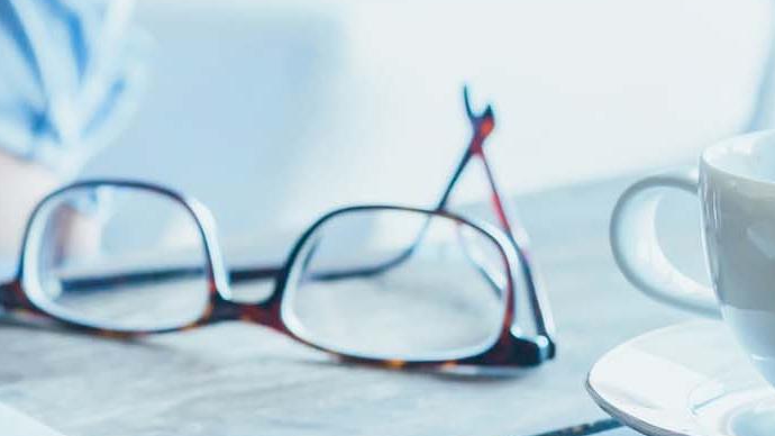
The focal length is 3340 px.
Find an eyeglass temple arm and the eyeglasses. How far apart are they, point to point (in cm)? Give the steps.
Eyeglass temple arm: pixel (499, 207), depth ≈ 84.8 cm
Eyeglasses: pixel (312, 289), depth ≈ 90.0 cm
Offset across the image ≈ 5.0 cm
Depth offset = 90.0 − 84.8 = 5.2 cm
Total distance = √(offset across the image² + depth offset²) = √(5.0² + 5.2²) = 7.2 cm
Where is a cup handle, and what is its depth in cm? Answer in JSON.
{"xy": [647, 248], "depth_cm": 78.7}
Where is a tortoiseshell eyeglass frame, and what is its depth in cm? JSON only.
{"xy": [290, 270], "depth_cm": 84.7}
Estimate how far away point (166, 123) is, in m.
1.435
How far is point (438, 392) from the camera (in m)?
0.790
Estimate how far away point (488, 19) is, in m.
1.459
